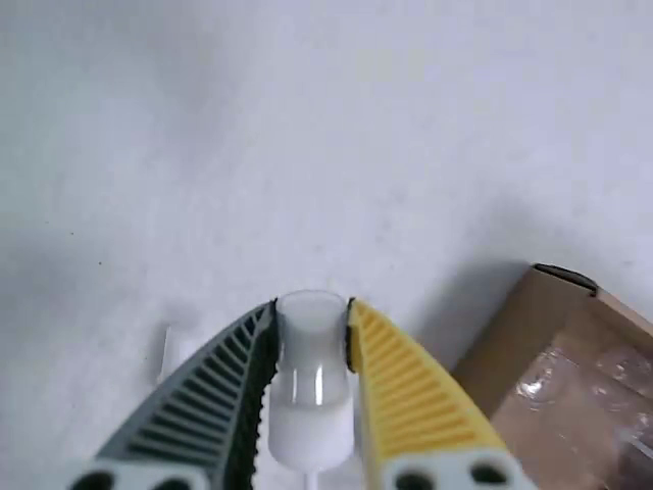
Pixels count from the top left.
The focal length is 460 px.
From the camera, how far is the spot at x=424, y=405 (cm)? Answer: 9.6 cm.
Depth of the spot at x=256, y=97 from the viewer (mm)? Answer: 198 mm.
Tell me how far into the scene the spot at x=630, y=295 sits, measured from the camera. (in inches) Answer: 9.4 in.
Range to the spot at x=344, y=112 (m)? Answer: 0.203 m.
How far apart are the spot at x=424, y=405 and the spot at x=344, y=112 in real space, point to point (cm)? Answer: 14.0 cm.
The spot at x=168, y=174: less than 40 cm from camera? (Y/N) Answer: Y.
